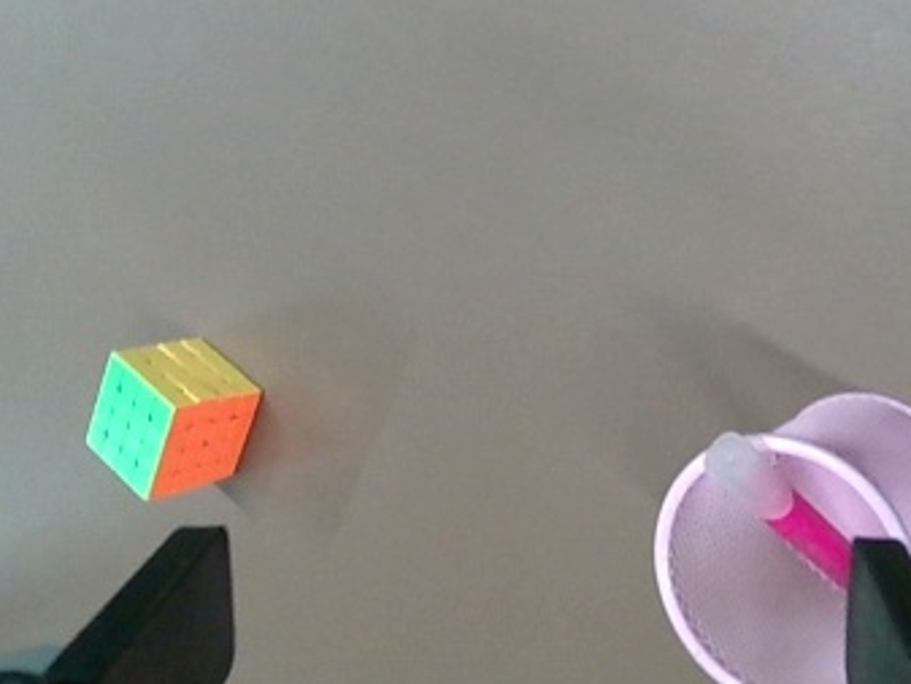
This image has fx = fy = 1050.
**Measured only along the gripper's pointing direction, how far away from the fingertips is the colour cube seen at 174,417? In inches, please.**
15 inches

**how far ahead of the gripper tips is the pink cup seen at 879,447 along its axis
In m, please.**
0.20 metres

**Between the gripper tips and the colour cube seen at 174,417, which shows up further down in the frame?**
The gripper tips

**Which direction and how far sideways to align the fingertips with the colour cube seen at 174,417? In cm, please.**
Left by 22 centimetres

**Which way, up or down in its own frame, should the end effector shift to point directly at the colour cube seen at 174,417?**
Down

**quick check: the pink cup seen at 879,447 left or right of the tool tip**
Right

